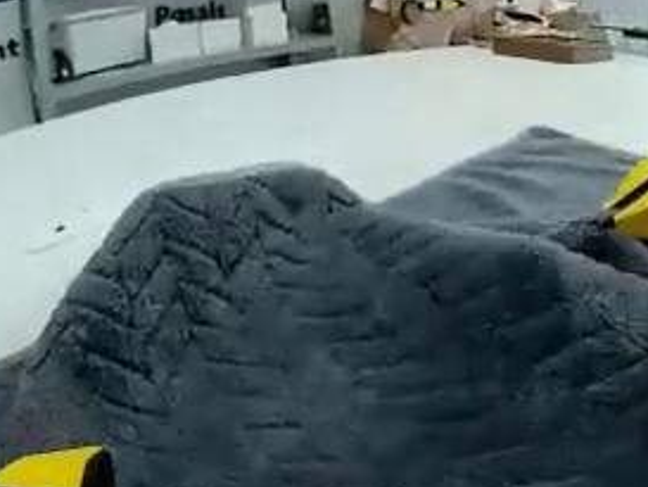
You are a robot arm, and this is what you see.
Where along the depth axis is point x=447, y=81, counting from the camera? Answer: From the viewpoint of this photo, point x=447, y=81 is 82.7 centimetres away.
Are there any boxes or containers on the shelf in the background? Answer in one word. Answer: Yes
What's nearer the camera in this picture, point x=5, y=378 or point x=267, y=1? Answer: Measured from the camera, the closer of point x=5, y=378 and point x=267, y=1 is point x=5, y=378.
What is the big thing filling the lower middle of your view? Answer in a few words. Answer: A rumpled dark grey cloth
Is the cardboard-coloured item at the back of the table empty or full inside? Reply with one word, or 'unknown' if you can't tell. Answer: Unknown
depth from camera for point x=637, y=255 Answer: Seen from the camera, point x=637, y=255 lies at a depth of 17.4 centimetres.
Work out how far the grey towel at x=411, y=426 is from the camera's viewpoint. Answer: The distance from the camera to the grey towel at x=411, y=426 is 16.1 centimetres.
